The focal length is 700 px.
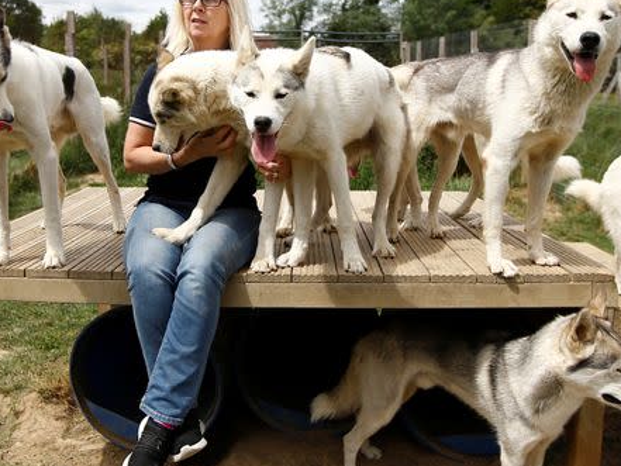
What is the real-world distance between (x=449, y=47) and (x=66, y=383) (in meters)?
11.2

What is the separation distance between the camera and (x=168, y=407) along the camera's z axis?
284 cm

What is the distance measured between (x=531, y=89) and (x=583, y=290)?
0.93 meters

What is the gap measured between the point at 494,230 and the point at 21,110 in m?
2.17

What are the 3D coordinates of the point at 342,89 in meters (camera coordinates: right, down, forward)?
(0.15, -0.66, 3.24)

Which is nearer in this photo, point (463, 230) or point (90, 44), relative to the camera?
point (463, 230)

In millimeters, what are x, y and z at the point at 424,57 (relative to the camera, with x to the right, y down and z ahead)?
(2588, -3975, 15767)

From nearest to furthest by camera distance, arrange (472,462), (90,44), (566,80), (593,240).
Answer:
(566,80) < (472,462) < (593,240) < (90,44)

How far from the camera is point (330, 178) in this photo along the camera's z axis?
3.12 meters

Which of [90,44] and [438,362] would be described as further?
[90,44]

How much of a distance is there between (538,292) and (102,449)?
268cm

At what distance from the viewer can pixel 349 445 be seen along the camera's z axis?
11.8 ft

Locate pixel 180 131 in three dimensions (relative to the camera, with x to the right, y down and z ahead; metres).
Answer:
(-0.55, -0.43, 3.02)

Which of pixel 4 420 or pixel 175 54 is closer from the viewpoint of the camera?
pixel 175 54

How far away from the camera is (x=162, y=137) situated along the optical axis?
300cm

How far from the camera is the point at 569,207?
8.66m

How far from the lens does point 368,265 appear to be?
3268 mm

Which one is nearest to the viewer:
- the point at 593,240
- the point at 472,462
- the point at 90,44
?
the point at 472,462

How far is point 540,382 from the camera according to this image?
2.89 m

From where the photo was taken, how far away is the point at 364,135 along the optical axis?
11.6 ft

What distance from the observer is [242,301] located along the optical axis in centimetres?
315

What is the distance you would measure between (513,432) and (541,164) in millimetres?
1287

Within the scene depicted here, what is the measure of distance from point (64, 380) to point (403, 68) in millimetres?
2955
